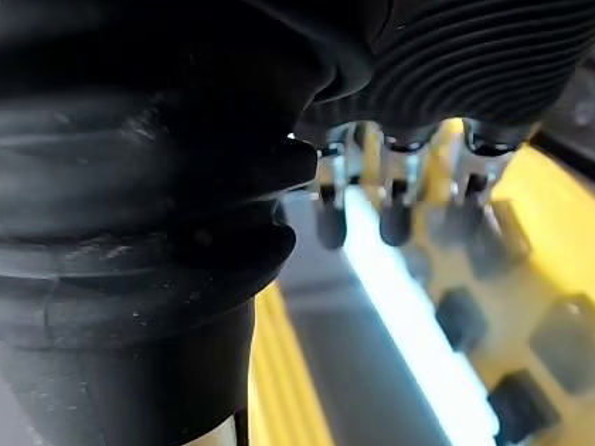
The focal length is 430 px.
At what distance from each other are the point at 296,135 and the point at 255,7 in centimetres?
6.1

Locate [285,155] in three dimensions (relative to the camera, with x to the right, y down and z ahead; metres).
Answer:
(-0.002, -0.009, 0.063)

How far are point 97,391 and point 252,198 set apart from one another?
3.3cm

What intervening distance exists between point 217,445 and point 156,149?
0.05m

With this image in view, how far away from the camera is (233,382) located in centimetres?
6.7

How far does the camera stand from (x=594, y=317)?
54.6 cm

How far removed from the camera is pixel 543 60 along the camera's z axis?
8.2cm

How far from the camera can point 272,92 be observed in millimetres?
59

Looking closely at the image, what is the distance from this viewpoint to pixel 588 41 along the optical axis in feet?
0.27

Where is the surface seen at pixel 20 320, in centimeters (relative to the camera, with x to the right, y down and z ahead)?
(-3.2, 1.2, 5.2)

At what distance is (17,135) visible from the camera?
0.05 m

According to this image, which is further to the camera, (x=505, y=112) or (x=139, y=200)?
(x=505, y=112)

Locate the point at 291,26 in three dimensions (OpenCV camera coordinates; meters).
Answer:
(0.000, -0.023, 0.054)

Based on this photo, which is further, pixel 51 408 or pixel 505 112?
pixel 505 112

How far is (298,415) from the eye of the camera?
0.34 m

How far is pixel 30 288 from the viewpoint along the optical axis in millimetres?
52

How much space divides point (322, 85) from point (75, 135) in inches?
1.40

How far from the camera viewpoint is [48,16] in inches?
1.69

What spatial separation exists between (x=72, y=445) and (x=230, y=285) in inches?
1.31

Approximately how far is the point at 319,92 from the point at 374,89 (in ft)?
0.07
